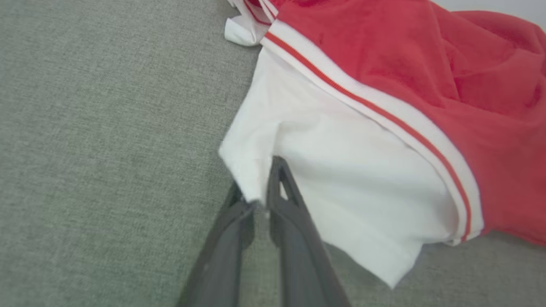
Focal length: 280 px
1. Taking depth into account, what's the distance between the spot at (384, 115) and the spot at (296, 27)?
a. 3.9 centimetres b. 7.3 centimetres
b
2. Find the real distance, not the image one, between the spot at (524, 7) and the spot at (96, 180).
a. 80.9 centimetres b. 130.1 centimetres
a
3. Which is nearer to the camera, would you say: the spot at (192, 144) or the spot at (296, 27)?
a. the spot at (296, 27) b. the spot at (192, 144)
b
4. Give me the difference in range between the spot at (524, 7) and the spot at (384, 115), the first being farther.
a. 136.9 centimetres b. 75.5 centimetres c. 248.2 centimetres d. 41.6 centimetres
d
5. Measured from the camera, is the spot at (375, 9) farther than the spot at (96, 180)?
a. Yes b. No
a
